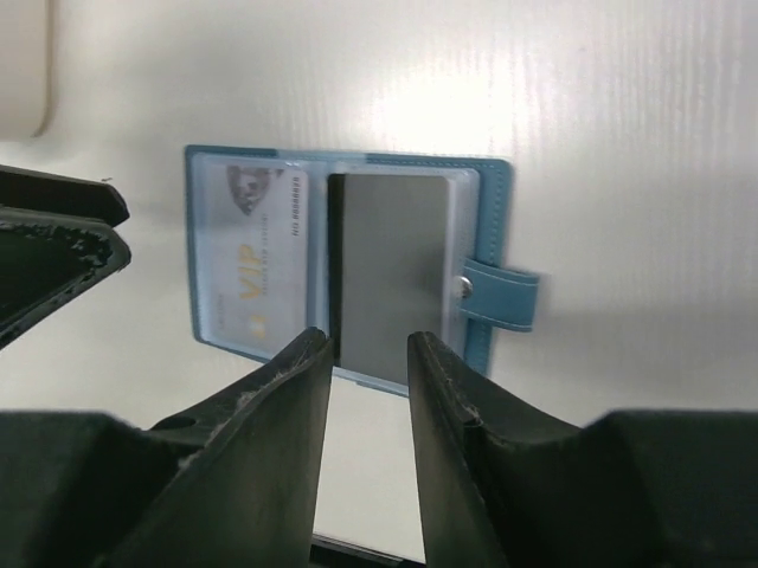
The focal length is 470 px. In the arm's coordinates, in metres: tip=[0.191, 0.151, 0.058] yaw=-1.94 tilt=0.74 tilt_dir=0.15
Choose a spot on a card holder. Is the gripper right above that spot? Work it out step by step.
Card holder: at (372, 249)
Going straight down, the gripper lands at: (411, 304)
Offset right in the picture ≈ -0.018 m
Offset up in the picture ≈ 0.021 m
Picture right, in the arm's axes = (cos(yaw), sin(yaw)) = (cos(-1.94), sin(-1.94)) = (-0.361, -0.933)
Picture up, in the arm's axes = (-sin(yaw), cos(yaw)) = (0.933, -0.361)
Move = offset right × picture right + offset up × picture up = -0.018 × (-0.361, -0.933) + 0.021 × (0.933, -0.361) = (0.026, 0.009) m
Goal = tip + move = (0.191, 0.151) + (0.026, 0.009) = (0.217, 0.160) m
Length of the move = √(0.026² + 0.009²) = 0.028 m
Lined up (within 0.02 m)? 0.028 ≥ 0.02, so no
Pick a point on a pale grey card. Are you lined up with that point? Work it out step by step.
Pale grey card: at (396, 213)
Going straight down, the gripper lands at: (411, 304)
Offset right in the picture ≈ -0.008 m
Offset up in the picture ≈ 0.035 m
Picture right, in the arm's axes = (cos(yaw), sin(yaw)) = (cos(-1.94), sin(-1.94)) = (-0.361, -0.933)
Picture up, in the arm's axes = (-sin(yaw), cos(yaw)) = (0.933, -0.361)
Move = offset right × picture right + offset up × picture up = -0.008 × (-0.361, -0.933) + 0.035 × (0.933, -0.361) = (0.036, -0.005) m
Goal = tip + move = (0.191, 0.151) + (0.036, -0.005) = (0.227, 0.146) m
Length of the move = √(0.036² + (-0.005)²) = 0.036 m
Lined up (within 0.02 m)? 0.036 ≥ 0.02, so no
